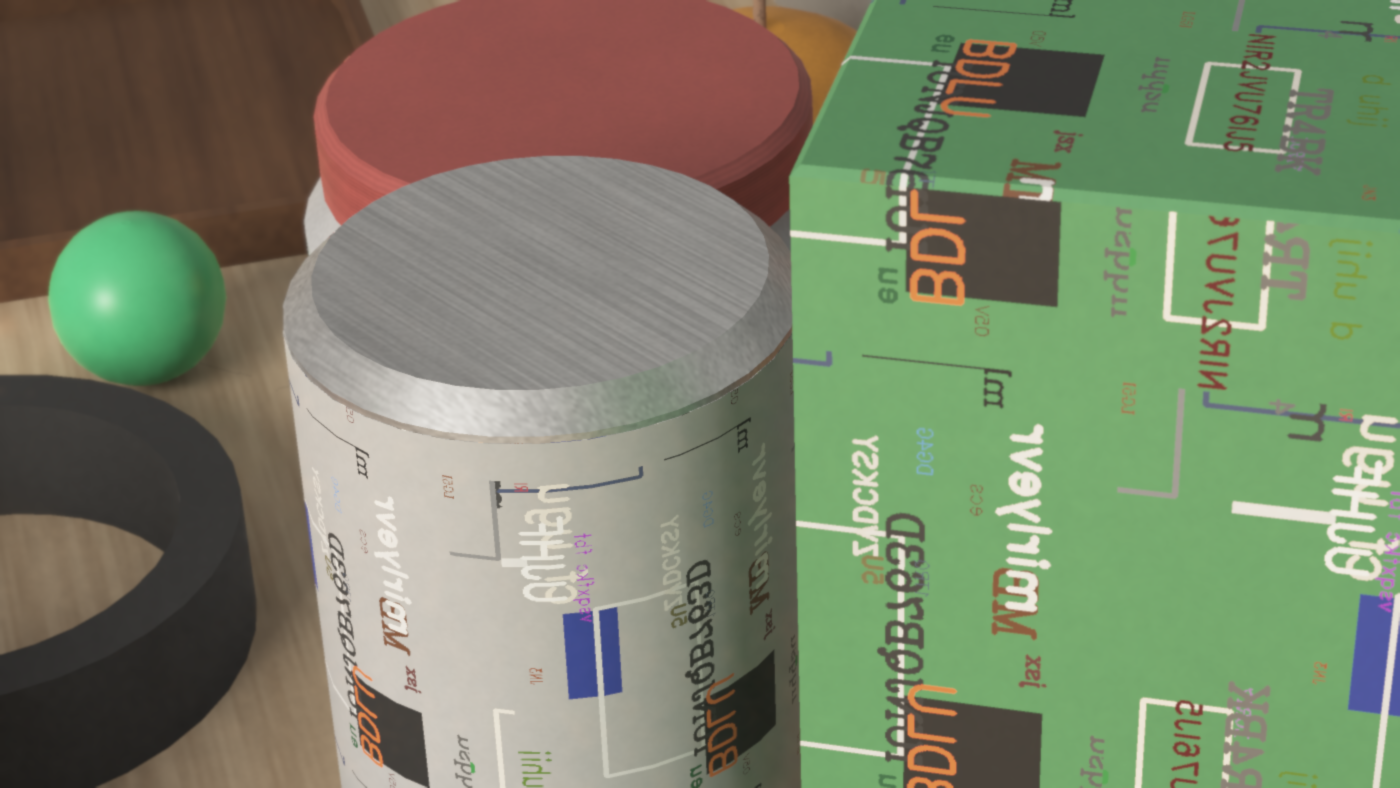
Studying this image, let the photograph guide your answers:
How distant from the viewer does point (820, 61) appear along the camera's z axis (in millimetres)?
567

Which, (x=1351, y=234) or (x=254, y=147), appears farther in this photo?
(x=254, y=147)

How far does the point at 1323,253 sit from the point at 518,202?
0.164 m

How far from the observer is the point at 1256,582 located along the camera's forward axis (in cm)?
26.7

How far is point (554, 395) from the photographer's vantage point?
1.165 ft

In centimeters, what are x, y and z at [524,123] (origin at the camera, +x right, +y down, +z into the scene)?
(-2.6, -4.0, 44.7)

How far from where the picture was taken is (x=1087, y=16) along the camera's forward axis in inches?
10.97

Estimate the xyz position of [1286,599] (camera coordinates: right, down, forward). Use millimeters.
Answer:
(52, 18, 267)

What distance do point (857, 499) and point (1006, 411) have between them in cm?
1.8

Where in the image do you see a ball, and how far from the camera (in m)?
(137, 298), 0.564 m

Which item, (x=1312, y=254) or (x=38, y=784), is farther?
(x=38, y=784)

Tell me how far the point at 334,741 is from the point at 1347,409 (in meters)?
0.270

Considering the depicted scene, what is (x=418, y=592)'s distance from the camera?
371mm

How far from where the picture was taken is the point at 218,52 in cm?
70.1

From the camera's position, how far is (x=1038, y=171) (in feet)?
0.834

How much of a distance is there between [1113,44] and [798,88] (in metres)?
0.182

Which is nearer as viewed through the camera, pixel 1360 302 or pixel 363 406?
pixel 1360 302

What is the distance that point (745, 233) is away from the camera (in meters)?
0.385
